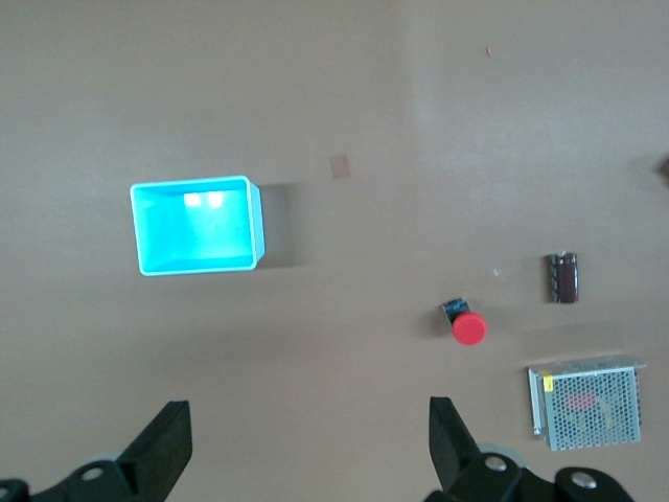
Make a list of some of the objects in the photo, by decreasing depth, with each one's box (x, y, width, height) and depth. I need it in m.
1. blue plastic bin: [131, 176, 133, 100], 0.546 m
2. metal power supply: [528, 356, 118, 95], 0.503 m
3. black cylindrical capacitor: [550, 252, 29, 51], 0.499 m

